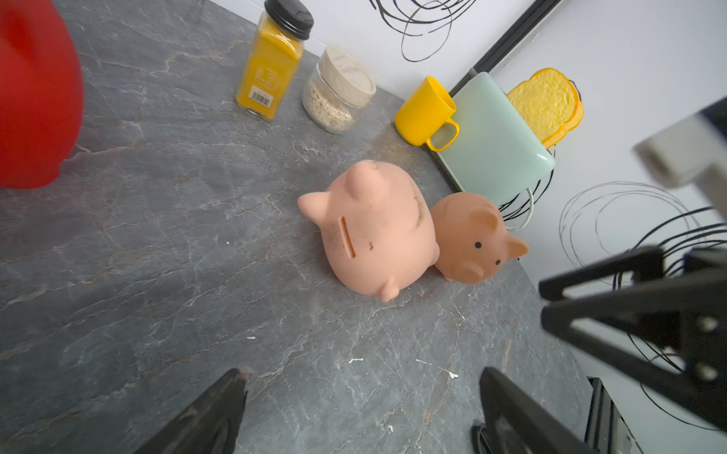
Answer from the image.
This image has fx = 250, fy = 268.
Prompt: How far in the gripper's pointing direction does the peach-tan piggy bank @ [467, 240] lie beyond the fingertips?
Response: The fingertips would draw even with the peach-tan piggy bank @ [467, 240] after a forward move of 8 inches.

Prompt: How much do the fingers need to go left or right to get in line with the peach-tan piggy bank @ [467, 240]?
Response: The sideways correction needed to align the end effector with the peach-tan piggy bank @ [467, 240] is 5 inches to the right.

